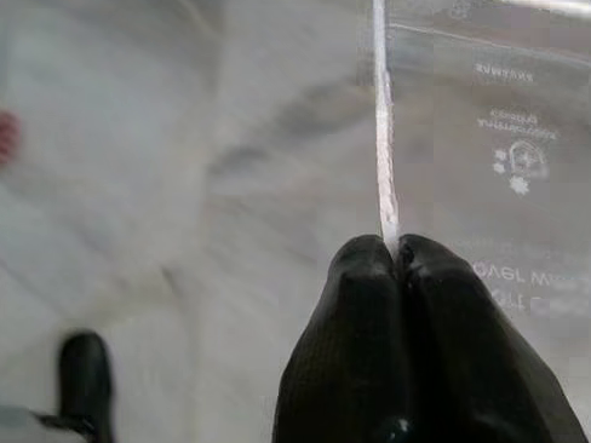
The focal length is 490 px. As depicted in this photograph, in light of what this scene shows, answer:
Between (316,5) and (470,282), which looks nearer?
(470,282)

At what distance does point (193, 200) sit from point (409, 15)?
591mm

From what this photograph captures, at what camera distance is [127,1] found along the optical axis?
2.768 ft

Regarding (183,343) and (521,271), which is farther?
(183,343)

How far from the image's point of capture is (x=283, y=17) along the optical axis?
808 mm

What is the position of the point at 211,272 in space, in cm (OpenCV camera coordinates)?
(-11.6, 7.1, 68.4)

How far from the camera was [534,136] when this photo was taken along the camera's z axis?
142 mm

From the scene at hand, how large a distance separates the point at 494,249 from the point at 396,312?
0.068 m

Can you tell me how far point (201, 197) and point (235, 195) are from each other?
0.049 m

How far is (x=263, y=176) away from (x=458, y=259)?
64.4 centimetres

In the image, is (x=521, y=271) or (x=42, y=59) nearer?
(x=521, y=271)

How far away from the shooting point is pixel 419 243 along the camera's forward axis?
83mm

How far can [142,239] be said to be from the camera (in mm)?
702

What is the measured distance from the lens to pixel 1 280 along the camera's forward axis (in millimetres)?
707

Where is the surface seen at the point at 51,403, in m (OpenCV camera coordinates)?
(-0.319, 0.239, 0.658)

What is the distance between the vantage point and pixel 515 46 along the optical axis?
0.144m

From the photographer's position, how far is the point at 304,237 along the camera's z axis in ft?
2.253

